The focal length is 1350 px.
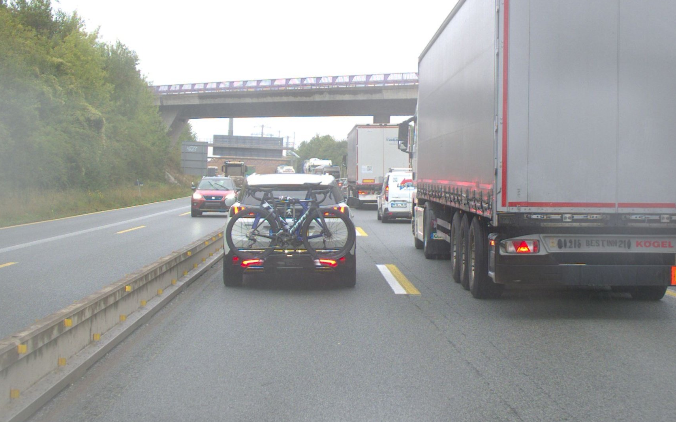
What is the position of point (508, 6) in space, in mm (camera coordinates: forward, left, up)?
(13886, -1755, 2090)

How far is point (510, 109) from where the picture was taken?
14.0 meters

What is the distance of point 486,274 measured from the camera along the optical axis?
17.2 meters

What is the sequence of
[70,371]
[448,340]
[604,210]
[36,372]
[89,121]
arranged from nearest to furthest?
1. [36,372]
2. [70,371]
3. [448,340]
4. [604,210]
5. [89,121]

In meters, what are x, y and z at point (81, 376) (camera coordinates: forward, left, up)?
(9.66, 1.83, -1.17)

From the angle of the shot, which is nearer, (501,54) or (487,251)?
(501,54)

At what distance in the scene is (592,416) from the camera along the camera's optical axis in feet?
28.9

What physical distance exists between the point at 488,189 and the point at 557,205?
2285 mm

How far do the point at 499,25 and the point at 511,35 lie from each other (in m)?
0.16

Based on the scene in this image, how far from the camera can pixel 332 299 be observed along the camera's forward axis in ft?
55.9

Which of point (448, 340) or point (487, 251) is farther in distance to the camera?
point (487, 251)

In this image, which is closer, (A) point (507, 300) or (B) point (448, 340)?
(B) point (448, 340)

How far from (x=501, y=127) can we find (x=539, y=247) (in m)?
1.29

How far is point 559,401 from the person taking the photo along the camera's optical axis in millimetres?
9254

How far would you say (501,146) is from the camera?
1415 cm

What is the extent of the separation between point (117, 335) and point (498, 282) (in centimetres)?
433

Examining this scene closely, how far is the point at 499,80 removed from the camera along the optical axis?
14.1 m

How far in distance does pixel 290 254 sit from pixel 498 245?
4.10 meters

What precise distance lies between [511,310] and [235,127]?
4715mm

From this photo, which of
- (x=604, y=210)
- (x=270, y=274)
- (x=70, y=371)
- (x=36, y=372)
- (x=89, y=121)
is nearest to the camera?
(x=36, y=372)

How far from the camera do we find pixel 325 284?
692 inches

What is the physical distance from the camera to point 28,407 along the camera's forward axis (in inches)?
319

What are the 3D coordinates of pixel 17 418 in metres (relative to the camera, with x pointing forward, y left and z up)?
(7.89, 1.87, -1.20)
